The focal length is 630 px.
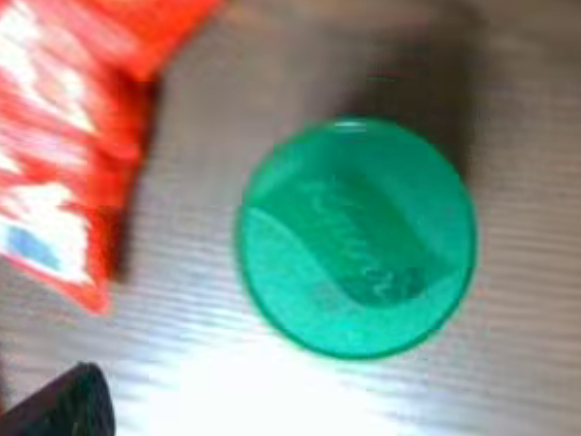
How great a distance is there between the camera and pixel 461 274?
16.1 cm

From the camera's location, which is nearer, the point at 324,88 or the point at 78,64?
the point at 78,64

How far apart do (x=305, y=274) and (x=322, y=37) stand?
116 mm

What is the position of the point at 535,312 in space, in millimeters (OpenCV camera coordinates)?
(96, 37, 238)

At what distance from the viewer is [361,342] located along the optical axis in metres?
0.167

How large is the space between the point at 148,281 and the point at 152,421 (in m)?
0.058

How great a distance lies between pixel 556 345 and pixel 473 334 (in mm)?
32

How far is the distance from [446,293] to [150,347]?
149 millimetres

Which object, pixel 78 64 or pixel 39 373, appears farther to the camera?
pixel 39 373

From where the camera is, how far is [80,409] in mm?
92

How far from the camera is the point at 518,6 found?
0.751ft

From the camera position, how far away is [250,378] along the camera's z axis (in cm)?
26.3

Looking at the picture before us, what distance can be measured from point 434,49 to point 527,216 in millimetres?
74

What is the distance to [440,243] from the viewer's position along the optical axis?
161 mm

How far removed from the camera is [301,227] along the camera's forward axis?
166mm

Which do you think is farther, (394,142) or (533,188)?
(533,188)

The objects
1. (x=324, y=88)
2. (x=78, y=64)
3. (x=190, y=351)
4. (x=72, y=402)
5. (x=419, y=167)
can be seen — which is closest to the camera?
(x=72, y=402)

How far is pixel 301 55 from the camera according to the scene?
0.247 metres

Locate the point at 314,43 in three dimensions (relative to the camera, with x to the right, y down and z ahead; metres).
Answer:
(0.010, -0.069, 0.245)

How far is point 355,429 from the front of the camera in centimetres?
25.6

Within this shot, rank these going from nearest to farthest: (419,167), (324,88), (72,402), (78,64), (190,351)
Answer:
(72,402)
(419,167)
(78,64)
(324,88)
(190,351)

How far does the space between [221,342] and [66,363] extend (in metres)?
0.067

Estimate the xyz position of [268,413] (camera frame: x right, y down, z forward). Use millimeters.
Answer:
(-8, 79, 263)
